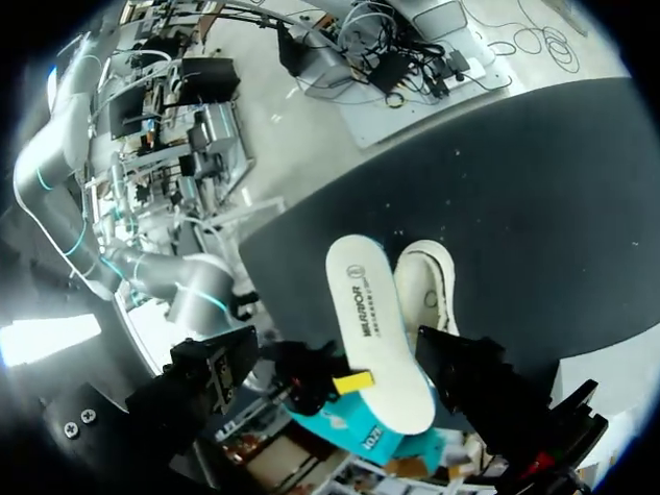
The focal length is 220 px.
Please tell me the depth of the spot at (x=414, y=75) as seen from the camera.
25.6 inches
what's the real distance the spot at (x=298, y=219) to the spot at (x=196, y=279)
9.0 inches
Do you think the spot at (x=298, y=219) or the spot at (x=209, y=104) is closer to the camera?
The spot at (x=298, y=219)
